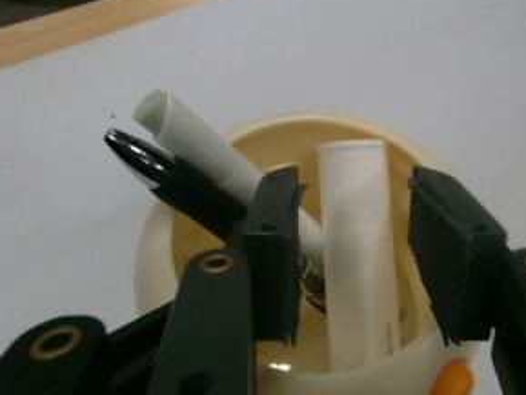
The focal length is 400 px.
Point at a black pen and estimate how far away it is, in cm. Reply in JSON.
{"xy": [177, 182], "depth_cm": 10.2}
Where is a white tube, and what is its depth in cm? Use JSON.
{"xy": [357, 233], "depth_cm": 12.0}
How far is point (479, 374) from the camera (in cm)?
17.8
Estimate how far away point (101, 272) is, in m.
0.202
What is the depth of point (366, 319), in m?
0.115
